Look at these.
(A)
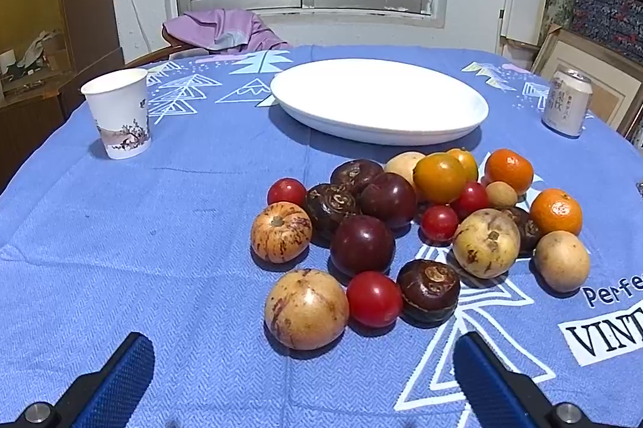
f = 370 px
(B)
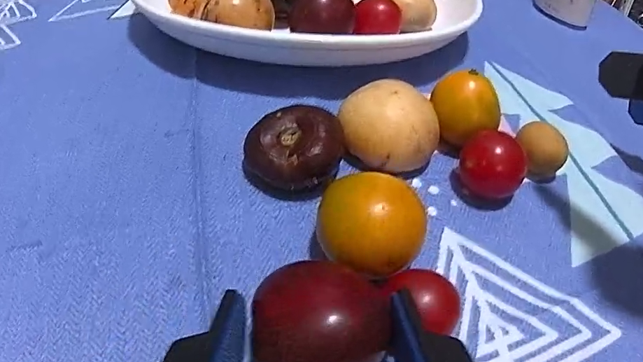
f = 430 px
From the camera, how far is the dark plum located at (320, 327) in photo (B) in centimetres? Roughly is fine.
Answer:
Approximately 10cm.
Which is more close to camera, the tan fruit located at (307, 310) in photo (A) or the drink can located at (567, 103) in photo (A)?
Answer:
It looks like the tan fruit is nearer.
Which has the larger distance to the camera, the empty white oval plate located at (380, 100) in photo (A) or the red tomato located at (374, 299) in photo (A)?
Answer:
The empty white oval plate lies farther out.
